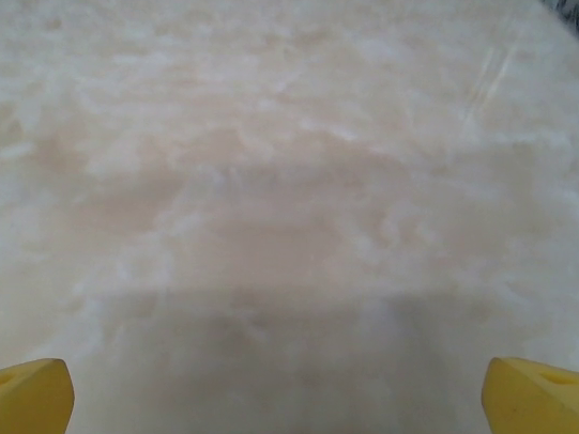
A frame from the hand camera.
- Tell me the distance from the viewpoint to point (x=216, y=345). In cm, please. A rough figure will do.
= 16
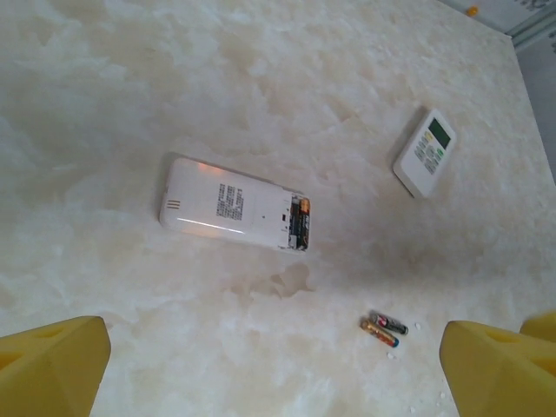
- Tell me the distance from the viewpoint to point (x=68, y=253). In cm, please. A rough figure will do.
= 22
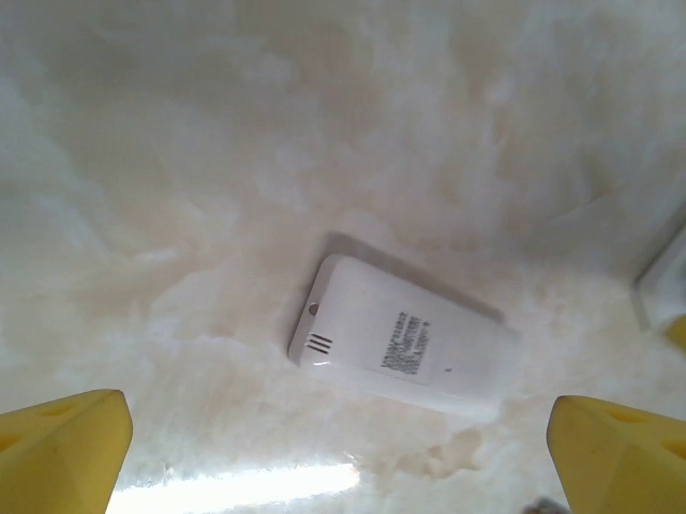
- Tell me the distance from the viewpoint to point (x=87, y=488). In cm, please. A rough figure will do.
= 8
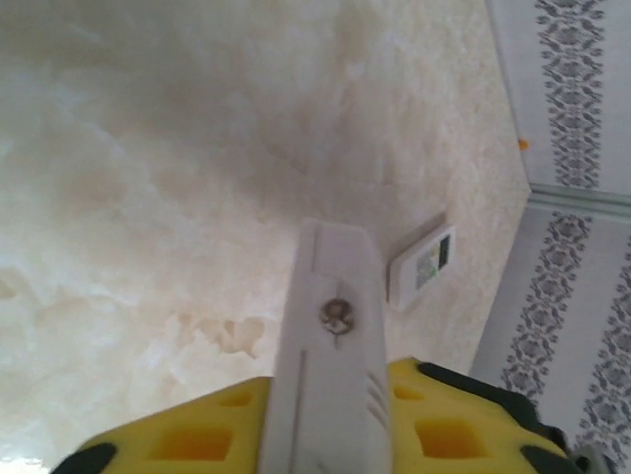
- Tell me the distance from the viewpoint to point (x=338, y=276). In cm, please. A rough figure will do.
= 7
